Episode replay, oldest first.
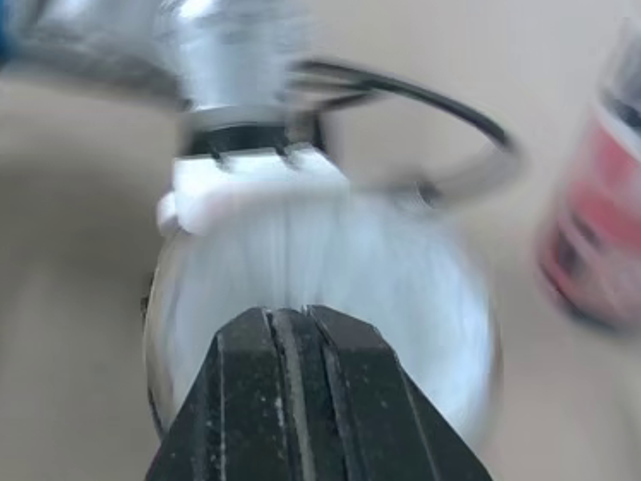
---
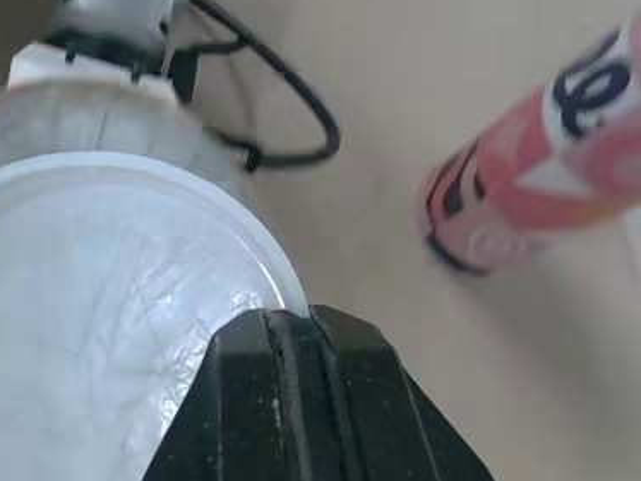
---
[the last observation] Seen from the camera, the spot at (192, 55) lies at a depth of twenty-eight centimetres.
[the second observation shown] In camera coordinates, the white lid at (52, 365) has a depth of ten centimetres.
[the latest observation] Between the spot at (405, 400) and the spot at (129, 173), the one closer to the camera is the spot at (405, 400).
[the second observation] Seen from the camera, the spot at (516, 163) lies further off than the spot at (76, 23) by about six centimetres.
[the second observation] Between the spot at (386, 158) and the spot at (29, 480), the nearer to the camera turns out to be the spot at (29, 480).
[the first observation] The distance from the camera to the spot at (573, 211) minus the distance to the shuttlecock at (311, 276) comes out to nineteen centimetres.
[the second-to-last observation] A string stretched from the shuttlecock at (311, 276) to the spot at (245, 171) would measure ten centimetres.
